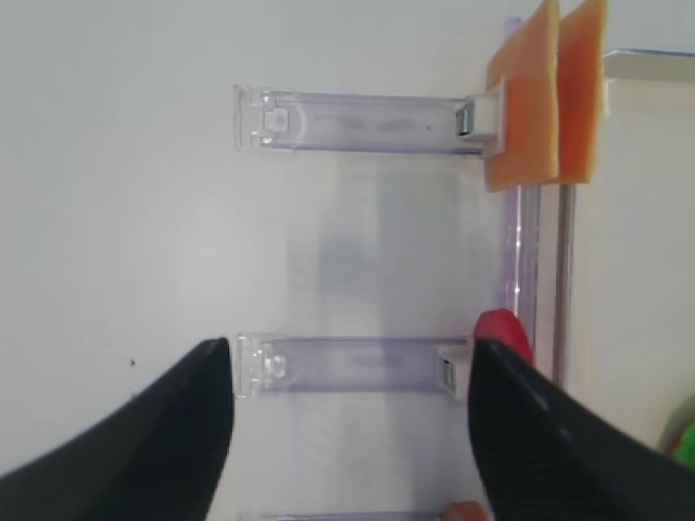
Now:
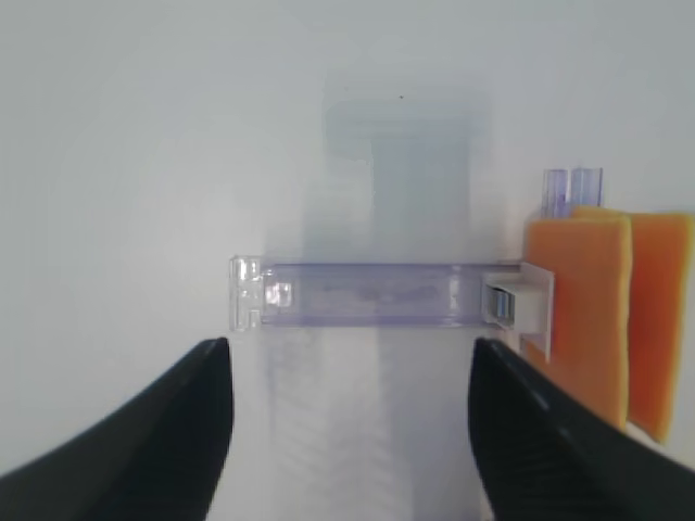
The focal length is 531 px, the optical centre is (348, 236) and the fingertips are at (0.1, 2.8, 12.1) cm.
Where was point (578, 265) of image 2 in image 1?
[521, 60]
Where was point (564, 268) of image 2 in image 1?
[511, 69]
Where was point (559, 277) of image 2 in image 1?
[509, 79]
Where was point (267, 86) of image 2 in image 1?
out of view
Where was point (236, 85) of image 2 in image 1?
out of view
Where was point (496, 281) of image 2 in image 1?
[462, 105]
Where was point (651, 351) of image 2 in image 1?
[577, 112]
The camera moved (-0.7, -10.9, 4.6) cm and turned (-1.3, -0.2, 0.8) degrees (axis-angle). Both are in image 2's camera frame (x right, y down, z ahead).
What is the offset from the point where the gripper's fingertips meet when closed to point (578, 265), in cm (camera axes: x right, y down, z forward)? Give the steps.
In image 1: (521, 60)
Lens distortion: small
With the camera's turn undone = (521, 60) rotated by (1.3, 0.2, -0.8) degrees = (522, 44)
Parallax in y = 44 - 265 = -221 px
Pixels from centre = 44 - 236 = -192 px
Depth = (focal length * move down - pixels from centre * move ahead) / parallax = (531 * (-10.9) - (-192) * 4.6) / (-221) = (-5787.9 - (-883.2)) / (-221) = -4904.7 / (-221) = 22.2 cm
Right of the camera = (x - centre x) * depth / focal length = (578 - 348) * 22.2 / 531 = 9.6 cm
Down from the camera = (y - centre y) * depth / focal length = (265 - 236) * 22.2 / 531 = 1.2 cm
Offset = (right, down, depth) - fingertips = (9.6, 1.2, 22.2) - (0.1, 2.8, 12.1) = (9.5, -1.6, 10.1) cm
Between the fingers? no
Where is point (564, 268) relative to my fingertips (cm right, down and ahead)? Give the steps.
In image 1: (511, 69)
Lens distortion: small
With the camera's turn undone = (511, 69) rotated by (1.3, 0.2, -0.8) degrees = (512, 53)
Parallax in y = 53 - 268 = -215 px
Pixels from centre = 53 - 236 = -183 px
Depth = (focal length * move down - pixels from centre * move ahead) / parallax = (531 * (-10.9) - (-183) * 4.6) / (-215) = (-5787.9 - (-841.8)) / (-215) = -4946.1 / (-215) = 23.0 cm
Right of the camera = (x - centre x) * depth / focal length = (564 - 348) * 23.0 / 531 = 9.4 cm
Down from the camera = (y - centre y) * depth / focal length = (268 - 236) * 23.0 / 531 = 1.4 cm
Offset = (right, down, depth) - fingertips = (9.4, 1.4, 23.0) - (0.1, 2.8, 12.1) = (9.3, -1.4, 10.9) cm
Between the fingers? no
